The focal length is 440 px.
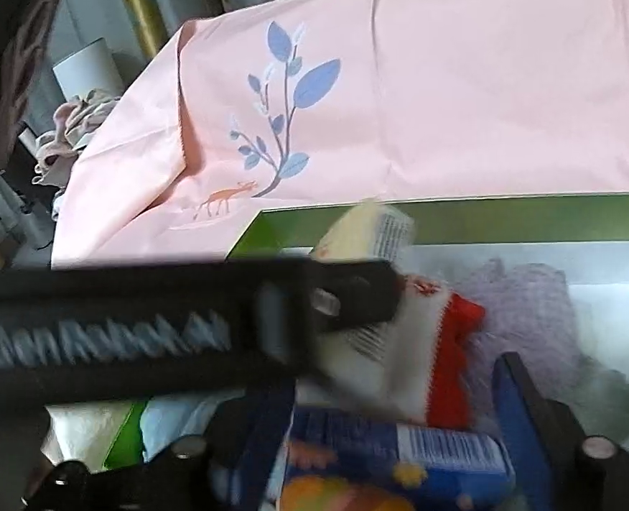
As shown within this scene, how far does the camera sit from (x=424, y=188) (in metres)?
0.394

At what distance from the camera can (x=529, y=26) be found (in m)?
0.325

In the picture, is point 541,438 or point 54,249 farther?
point 54,249

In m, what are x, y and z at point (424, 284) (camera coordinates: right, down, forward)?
(0.042, 0.011, 0.165)

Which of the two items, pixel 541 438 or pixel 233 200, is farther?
pixel 233 200

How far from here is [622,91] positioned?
29.2 cm

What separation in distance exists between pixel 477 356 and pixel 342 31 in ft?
1.233

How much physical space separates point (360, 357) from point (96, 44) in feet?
3.707

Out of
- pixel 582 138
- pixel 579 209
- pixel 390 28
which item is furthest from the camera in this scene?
pixel 390 28

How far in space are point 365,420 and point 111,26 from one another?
130.4cm

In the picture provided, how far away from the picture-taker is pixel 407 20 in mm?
381

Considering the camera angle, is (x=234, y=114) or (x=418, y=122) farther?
(x=234, y=114)

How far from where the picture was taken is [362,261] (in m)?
0.118

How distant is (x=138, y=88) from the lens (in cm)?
56.5

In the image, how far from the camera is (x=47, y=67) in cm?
121.3

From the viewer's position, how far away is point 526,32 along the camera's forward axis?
0.328 metres

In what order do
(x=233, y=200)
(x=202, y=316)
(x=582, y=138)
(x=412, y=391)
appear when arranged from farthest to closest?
(x=233, y=200) → (x=582, y=138) → (x=412, y=391) → (x=202, y=316)

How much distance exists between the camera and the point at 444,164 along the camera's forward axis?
1.286ft

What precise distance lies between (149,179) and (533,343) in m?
0.527

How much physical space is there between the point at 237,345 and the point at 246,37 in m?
0.498

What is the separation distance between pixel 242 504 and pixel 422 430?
0.076m

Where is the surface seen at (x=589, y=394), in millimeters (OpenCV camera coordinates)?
(116, 62, 157)

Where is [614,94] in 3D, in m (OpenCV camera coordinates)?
(0.253, -0.142, 0.297)
